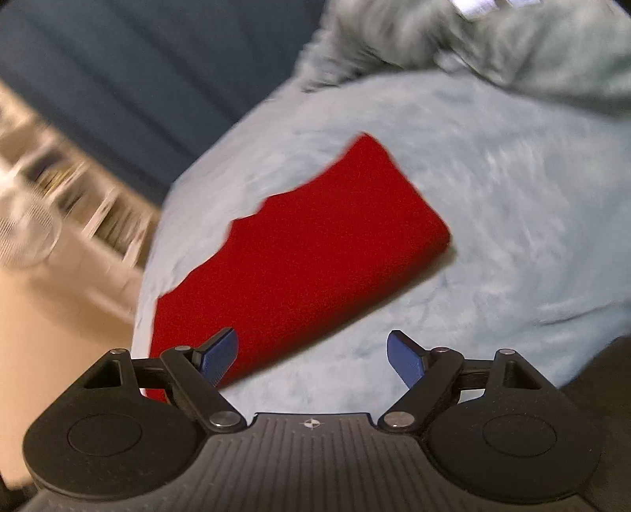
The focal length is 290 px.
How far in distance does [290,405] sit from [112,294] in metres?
1.190

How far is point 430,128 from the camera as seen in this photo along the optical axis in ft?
1.371

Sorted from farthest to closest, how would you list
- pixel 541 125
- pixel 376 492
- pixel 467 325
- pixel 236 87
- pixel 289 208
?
pixel 236 87 → pixel 289 208 → pixel 541 125 → pixel 467 325 → pixel 376 492

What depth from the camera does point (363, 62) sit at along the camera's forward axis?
670mm

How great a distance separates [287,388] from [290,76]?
4.469 feet

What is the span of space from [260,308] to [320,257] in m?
0.099

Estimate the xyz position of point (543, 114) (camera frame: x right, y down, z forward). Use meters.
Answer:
(0.329, -0.216, 0.281)

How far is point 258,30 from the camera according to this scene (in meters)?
0.995

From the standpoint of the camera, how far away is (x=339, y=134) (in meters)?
0.591

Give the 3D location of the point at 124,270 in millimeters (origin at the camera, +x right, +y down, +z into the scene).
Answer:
(-802, 24, 1065)

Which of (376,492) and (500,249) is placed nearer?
(376,492)

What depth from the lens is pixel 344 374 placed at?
28.6 cm

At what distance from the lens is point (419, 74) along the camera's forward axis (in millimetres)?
545

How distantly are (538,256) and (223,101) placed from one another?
1404 millimetres

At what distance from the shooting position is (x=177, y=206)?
111.6cm

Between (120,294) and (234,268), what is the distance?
99.5 centimetres

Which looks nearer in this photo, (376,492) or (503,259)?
(376,492)

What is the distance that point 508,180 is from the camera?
281mm

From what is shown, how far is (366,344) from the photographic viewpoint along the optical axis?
0.953ft

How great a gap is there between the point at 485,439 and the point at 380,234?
277 millimetres

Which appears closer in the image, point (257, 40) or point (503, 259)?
point (503, 259)

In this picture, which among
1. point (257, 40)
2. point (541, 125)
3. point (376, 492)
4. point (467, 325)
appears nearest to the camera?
point (376, 492)

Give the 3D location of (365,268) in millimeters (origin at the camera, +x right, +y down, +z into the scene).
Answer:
(54, 4, 302)
